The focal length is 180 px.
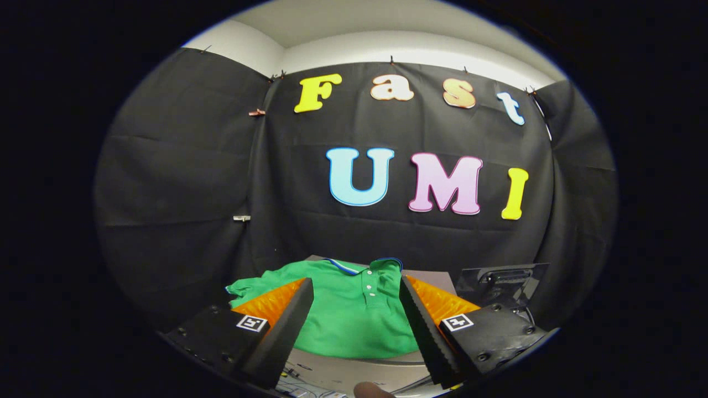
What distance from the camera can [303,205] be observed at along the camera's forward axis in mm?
967

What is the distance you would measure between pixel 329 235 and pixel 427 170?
640mm

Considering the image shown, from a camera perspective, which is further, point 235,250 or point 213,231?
point 235,250

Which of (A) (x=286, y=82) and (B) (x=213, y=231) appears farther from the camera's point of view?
(A) (x=286, y=82)

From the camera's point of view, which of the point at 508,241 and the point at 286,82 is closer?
the point at 508,241

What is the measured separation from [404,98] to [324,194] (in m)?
0.759

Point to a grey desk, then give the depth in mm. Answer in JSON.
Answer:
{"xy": [437, 279], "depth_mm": 407}

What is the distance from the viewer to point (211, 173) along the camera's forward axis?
0.685m

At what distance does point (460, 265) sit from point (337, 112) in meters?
1.190

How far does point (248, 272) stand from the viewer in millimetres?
931

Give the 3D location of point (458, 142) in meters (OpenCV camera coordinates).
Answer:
(0.523, -0.380, 0.788)

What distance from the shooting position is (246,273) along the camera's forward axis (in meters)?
0.922

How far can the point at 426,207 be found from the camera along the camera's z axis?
0.857 metres

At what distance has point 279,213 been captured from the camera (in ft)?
3.294

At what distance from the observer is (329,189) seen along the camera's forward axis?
92.9 centimetres

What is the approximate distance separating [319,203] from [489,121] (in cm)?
113.0

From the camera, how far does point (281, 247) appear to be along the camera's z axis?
1033 mm

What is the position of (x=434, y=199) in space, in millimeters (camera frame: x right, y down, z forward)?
(377, -41, 846)
